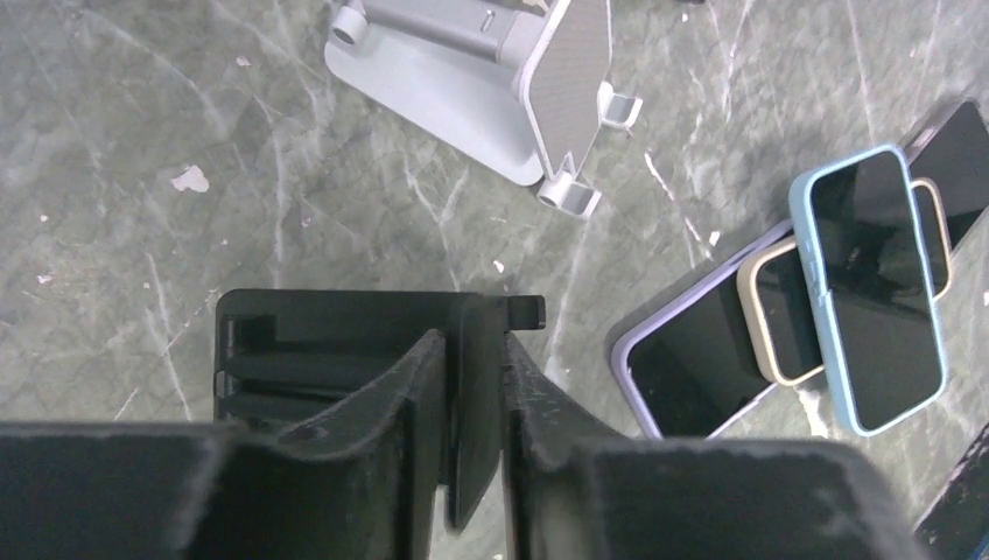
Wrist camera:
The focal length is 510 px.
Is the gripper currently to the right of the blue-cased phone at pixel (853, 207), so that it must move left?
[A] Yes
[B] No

B

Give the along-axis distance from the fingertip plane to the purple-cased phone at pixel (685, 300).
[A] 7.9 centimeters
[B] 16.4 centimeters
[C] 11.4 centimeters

A

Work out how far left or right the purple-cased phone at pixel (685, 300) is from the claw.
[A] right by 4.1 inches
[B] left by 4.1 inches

A

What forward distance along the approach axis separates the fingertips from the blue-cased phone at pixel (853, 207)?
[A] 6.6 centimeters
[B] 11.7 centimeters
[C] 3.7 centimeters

B

